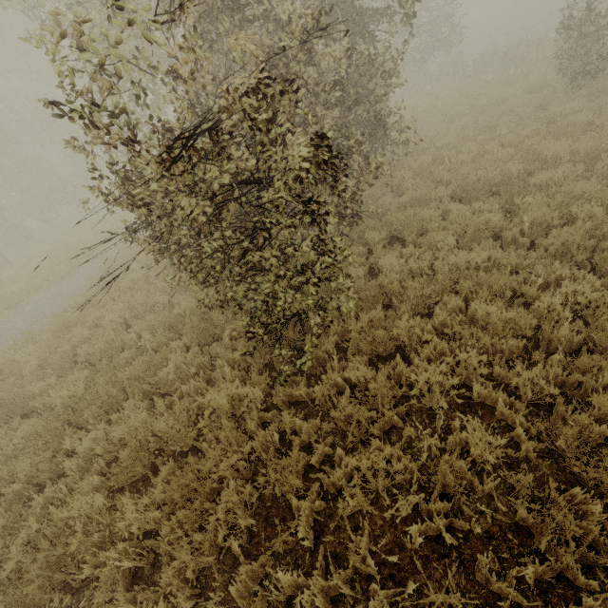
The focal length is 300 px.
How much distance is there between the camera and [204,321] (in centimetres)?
601

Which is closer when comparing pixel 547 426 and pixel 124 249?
pixel 547 426

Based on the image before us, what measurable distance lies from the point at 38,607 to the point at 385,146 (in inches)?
466

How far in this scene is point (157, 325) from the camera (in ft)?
21.3

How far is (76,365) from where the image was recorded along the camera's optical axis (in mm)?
6492

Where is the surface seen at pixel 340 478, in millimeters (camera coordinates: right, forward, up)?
(405, 3369, -1932)

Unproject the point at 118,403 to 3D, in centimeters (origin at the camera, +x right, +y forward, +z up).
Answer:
(-332, 544, -178)

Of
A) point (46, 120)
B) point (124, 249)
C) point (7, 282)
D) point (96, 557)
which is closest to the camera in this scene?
point (96, 557)

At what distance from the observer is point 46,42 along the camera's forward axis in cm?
186

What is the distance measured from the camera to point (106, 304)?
8.62 meters

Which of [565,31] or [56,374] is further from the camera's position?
[565,31]

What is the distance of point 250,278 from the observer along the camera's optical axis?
3.99 m

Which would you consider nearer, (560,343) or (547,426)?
(547,426)

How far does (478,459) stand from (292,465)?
2.05m

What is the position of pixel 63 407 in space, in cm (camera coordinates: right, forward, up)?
(-452, 571, -194)

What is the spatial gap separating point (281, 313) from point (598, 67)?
16.5 m

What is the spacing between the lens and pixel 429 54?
2011 centimetres

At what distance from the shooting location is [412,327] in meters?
4.86

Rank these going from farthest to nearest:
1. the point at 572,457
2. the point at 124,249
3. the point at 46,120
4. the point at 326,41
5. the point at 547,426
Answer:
1. the point at 46,120
2. the point at 124,249
3. the point at 326,41
4. the point at 547,426
5. the point at 572,457

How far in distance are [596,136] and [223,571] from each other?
12721mm

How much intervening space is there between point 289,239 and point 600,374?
12.8 feet

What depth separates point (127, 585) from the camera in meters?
3.20

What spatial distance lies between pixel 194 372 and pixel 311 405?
7.58 ft
